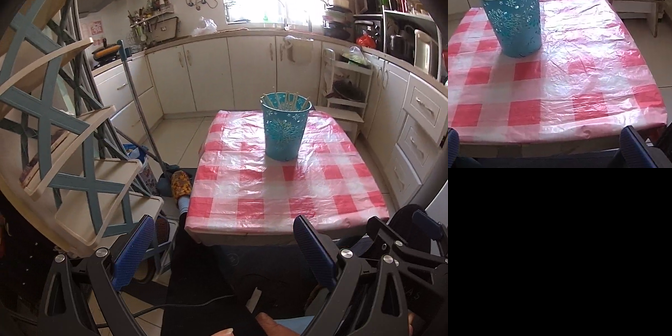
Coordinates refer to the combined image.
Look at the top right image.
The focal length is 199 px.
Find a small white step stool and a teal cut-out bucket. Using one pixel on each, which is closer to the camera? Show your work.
Small white step stool: at (635, 4), depth ≈ 98.2 cm
Teal cut-out bucket: at (513, 20), depth ≈ 38.0 cm
Compare the depths: 38.0 < 98.2
Closer to the camera: teal cut-out bucket
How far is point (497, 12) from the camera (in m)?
0.368
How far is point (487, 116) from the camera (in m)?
0.348
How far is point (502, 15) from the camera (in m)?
0.371
